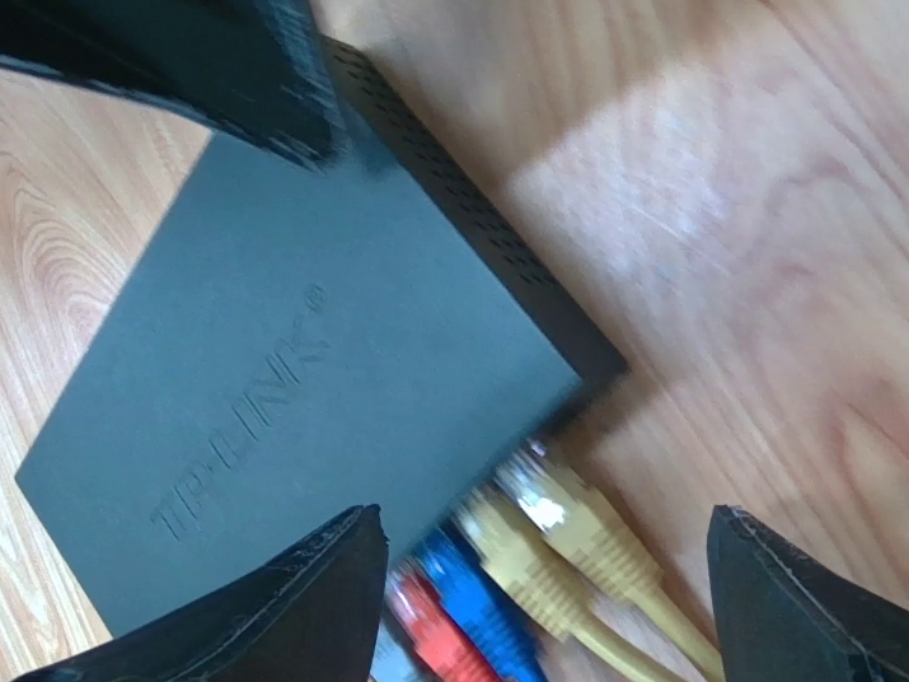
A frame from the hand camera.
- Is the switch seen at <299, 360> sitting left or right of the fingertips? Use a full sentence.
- The side of the gripper that the switch seen at <299, 360> is on is the left.
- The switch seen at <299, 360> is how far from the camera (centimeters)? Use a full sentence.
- The z-distance from the camera to the switch seen at <299, 360> is 18.0 centimetres.
